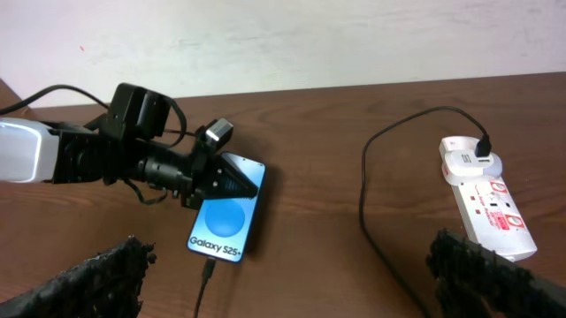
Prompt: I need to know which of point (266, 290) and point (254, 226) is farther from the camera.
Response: Point (254, 226) is deeper.

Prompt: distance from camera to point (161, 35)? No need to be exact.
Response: I'd estimate 64 cm.

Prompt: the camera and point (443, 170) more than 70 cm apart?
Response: No.

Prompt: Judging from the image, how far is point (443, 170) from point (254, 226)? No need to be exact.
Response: approx 31 cm

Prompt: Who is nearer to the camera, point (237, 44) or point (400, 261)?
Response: Going with point (400, 261).

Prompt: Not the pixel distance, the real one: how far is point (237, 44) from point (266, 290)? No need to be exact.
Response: Around 50 cm, point to point.

